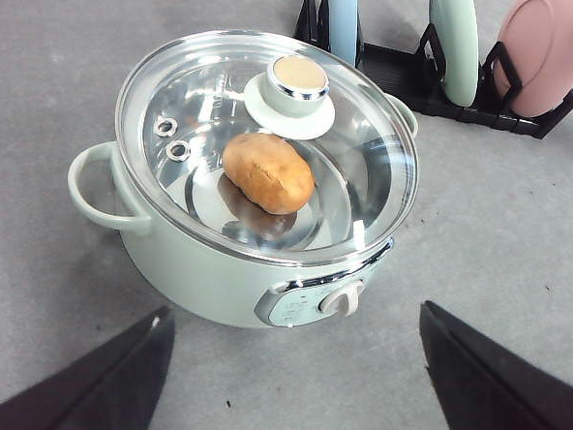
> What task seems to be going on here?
The gripper seems to be putting food into a pot or taking it out.
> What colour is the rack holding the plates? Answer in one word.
Black
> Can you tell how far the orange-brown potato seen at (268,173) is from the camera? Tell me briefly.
Looks like 15.0 inches.
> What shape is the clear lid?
The clear lid is round.
